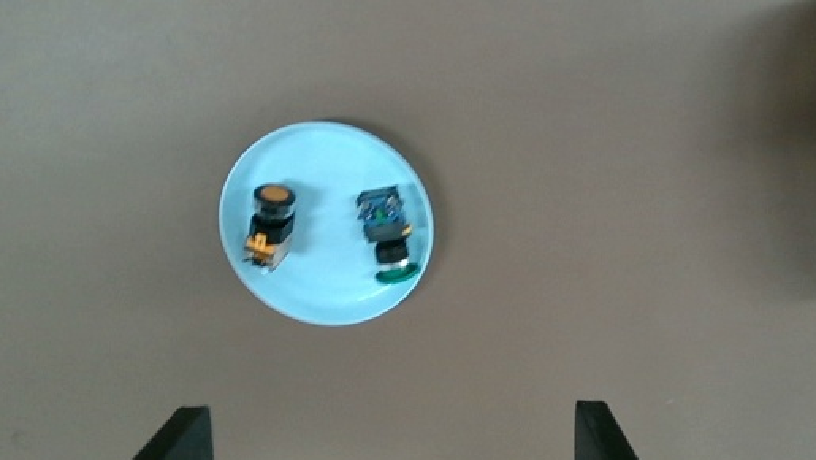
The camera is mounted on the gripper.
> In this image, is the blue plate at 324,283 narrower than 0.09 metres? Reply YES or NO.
NO.
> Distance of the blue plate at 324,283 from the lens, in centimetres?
55.4 centimetres.
